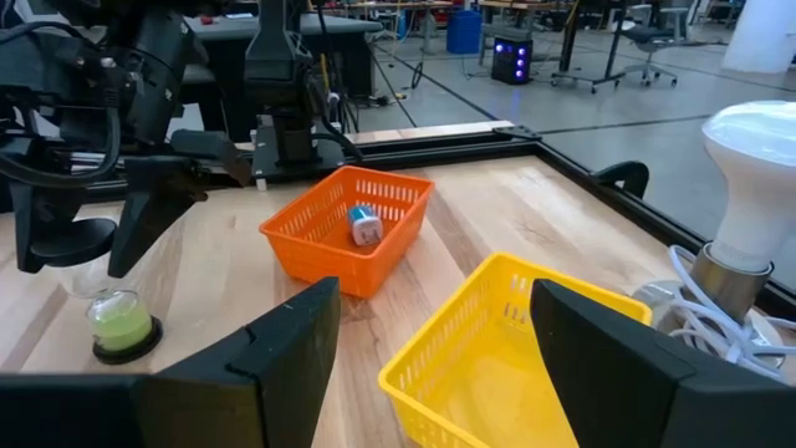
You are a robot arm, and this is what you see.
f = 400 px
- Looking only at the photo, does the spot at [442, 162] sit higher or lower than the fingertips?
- higher
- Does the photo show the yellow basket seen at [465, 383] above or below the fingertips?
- below
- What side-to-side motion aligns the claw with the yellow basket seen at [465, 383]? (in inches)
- right 1.4 in
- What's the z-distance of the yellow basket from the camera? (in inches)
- 10.9 in
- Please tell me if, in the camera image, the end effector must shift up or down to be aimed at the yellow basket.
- down
